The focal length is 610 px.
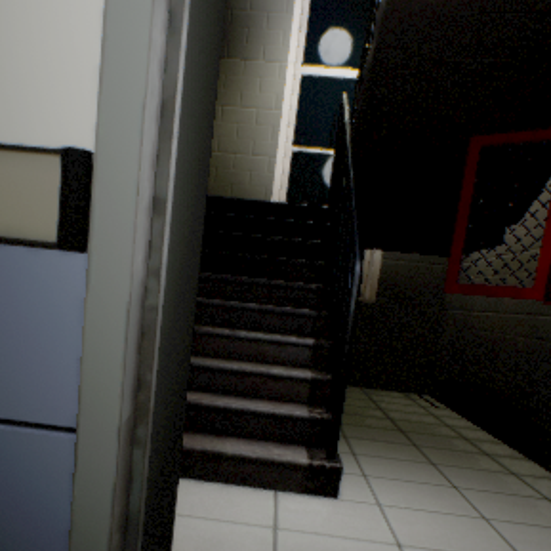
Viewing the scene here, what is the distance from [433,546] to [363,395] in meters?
4.28

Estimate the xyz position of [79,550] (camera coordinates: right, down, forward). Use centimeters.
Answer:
(-40, 56, 114)

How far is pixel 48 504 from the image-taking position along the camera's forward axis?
1176 millimetres

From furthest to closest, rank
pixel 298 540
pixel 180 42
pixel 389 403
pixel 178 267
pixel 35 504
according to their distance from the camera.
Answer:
pixel 389 403, pixel 298 540, pixel 178 267, pixel 180 42, pixel 35 504

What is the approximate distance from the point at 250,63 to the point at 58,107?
21.6 ft

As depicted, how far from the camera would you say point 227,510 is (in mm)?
2492

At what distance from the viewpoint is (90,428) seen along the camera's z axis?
3.77ft

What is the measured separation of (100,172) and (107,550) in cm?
74

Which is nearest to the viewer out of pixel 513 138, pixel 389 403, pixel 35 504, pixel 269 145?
pixel 35 504

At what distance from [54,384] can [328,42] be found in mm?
7139

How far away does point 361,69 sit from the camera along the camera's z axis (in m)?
5.72

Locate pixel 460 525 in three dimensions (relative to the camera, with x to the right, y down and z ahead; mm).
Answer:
(841, 1145, 2703)

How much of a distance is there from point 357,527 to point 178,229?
161 centimetres

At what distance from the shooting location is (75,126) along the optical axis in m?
1.21

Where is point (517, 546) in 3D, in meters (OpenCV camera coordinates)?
(1.03, 1.16, 2.53)

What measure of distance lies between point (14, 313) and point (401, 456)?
3.25 meters

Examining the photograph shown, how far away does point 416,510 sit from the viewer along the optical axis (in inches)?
112

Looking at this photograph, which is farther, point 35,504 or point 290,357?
point 290,357

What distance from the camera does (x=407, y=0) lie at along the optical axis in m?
4.00

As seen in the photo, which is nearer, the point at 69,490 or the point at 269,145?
the point at 69,490

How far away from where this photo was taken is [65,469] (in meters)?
1.18

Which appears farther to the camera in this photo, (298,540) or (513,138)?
(513,138)

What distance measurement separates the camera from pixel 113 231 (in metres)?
1.17
